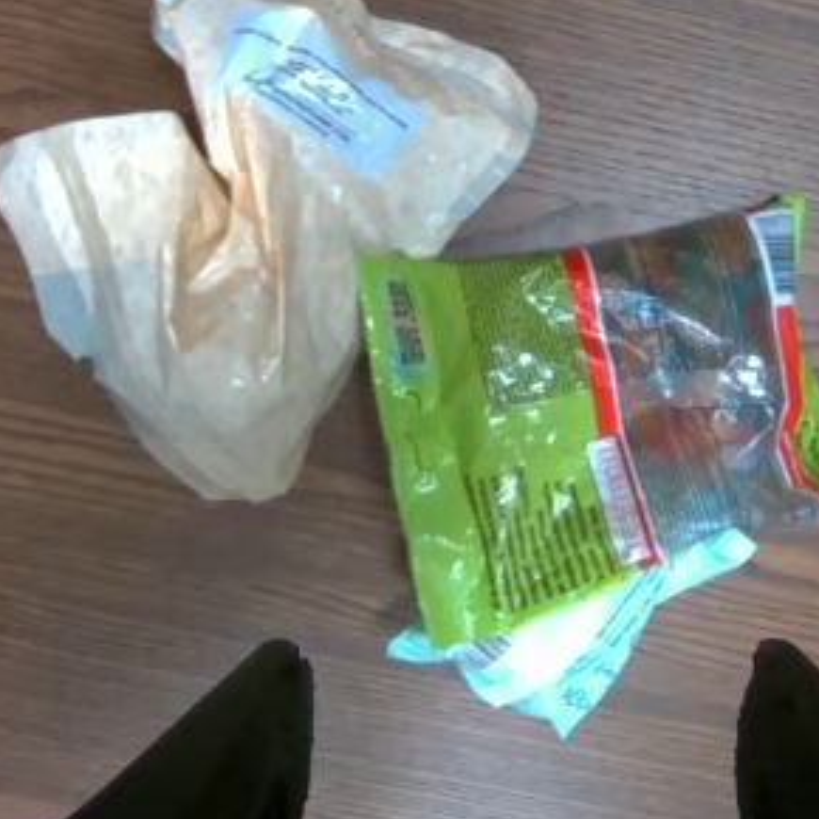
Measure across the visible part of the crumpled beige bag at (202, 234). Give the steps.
True span ≈ 16.0 cm
Edges: (99, 379), (365, 6)
Apparent span = sqrt((365 - 99)^2 + (379 - 6)^2) = 458 px
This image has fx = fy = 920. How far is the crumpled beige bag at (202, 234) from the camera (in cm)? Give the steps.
Depth = focal length * true span / apparent span = 920 * 16.0 / 458 = 32.1 cm
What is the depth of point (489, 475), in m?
0.333
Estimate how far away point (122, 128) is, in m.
0.286
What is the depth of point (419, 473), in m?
0.331
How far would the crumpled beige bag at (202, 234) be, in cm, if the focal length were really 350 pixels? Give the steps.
Depth = focal length * true span / apparent span = 350 * 16.0 / 458 = 12.2 cm
